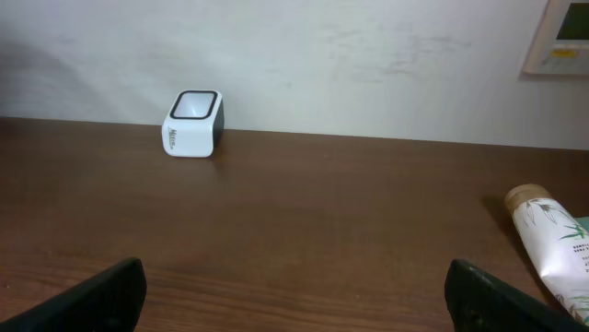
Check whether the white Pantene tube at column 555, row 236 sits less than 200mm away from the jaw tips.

No

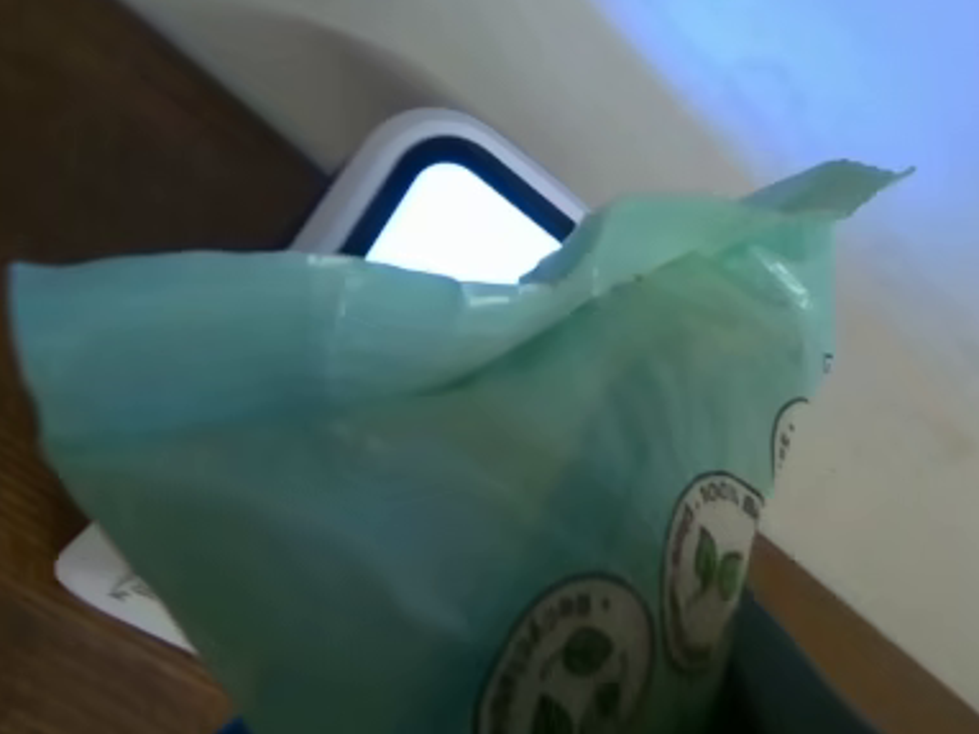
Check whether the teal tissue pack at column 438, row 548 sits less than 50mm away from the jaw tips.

Yes

